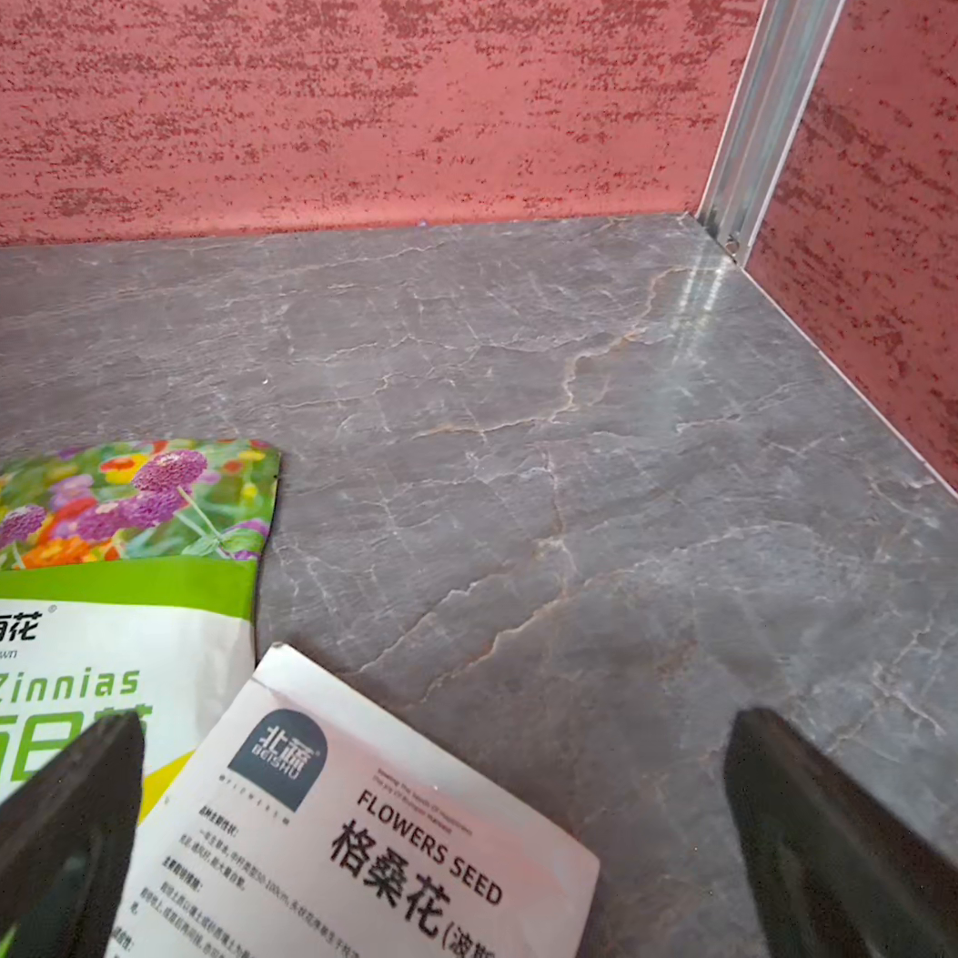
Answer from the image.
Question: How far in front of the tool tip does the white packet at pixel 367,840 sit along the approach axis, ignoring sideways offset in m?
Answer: The fingertips would draw even with the white packet at pixel 367,840 after a forward move of 0.035 m.

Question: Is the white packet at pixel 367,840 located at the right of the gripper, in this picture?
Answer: no

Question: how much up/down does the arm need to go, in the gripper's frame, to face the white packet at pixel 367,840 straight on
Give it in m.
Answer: In the wrist view, the vertical jog that puts the tool tip in line with the white packet at pixel 367,840 is 0.083 m down.

